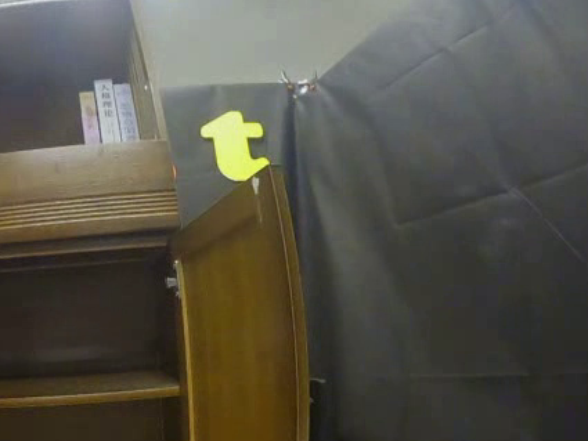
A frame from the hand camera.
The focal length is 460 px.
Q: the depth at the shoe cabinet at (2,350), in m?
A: 0.708 metres
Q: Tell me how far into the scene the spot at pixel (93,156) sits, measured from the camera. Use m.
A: 0.581 metres
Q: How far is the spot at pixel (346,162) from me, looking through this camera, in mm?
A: 1327 millimetres
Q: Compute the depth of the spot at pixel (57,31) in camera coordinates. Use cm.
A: 75.4 centimetres
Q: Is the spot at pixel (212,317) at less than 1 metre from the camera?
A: yes
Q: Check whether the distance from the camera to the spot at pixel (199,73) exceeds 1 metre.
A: yes
